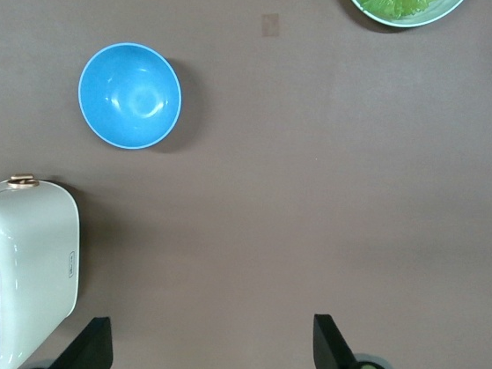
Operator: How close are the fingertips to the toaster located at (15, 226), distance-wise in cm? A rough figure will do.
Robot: roughly 33 cm
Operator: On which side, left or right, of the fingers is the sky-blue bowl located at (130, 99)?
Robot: left
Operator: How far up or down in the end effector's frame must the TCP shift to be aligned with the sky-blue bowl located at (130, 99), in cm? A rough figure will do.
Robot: up by 17 cm
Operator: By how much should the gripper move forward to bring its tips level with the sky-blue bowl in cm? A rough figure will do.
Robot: roughly 34 cm
